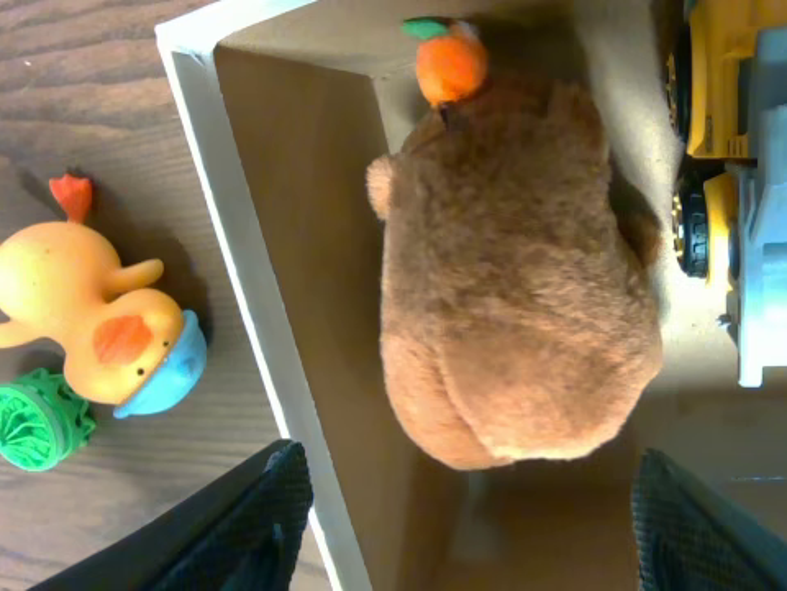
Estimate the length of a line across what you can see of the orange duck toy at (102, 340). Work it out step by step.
Real span ≈ 9.5 cm
Edge pixels: (10, 238), (163, 409)
Span in the image = sqrt((163 - 10)^2 + (409 - 238)^2) = 229 px
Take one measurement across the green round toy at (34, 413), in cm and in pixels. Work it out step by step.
Real span ≈ 4.8 cm
Edge pixels: (20, 378), (55, 463)
Span in the image = sqrt((55 - 20)^2 + (463 - 378)^2) = 92 px
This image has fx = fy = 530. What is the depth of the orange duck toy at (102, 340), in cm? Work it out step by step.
Depth = focal length * real span / span in the image = 530 * 9.5 / 229 = 22.0 cm
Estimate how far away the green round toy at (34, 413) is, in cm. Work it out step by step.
Depth = focal length * real span / span in the image = 530 * 4.8 / 92 = 27.7 cm
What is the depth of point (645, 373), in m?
0.141
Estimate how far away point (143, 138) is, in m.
0.235
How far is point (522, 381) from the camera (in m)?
0.128
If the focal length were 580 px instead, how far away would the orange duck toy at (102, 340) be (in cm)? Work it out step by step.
Depth = focal length * real span / span in the image = 580 * 9.5 / 229 = 24.1 cm
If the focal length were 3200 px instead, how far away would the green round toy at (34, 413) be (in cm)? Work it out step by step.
Depth = focal length * real span / span in the image = 3200 * 4.8 / 92 = 167.0 cm
